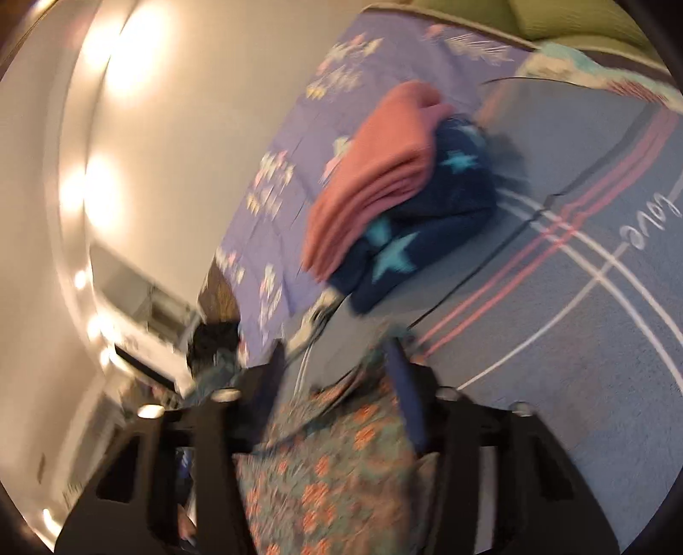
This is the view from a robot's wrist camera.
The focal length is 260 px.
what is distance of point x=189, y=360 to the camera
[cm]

about 140.0 cm

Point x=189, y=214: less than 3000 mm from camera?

yes

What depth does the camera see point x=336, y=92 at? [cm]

about 81.9 cm

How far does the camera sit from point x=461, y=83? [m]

about 0.499 m

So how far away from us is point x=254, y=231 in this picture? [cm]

about 121.1 cm

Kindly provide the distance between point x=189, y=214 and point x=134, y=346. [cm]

about 264.2 cm

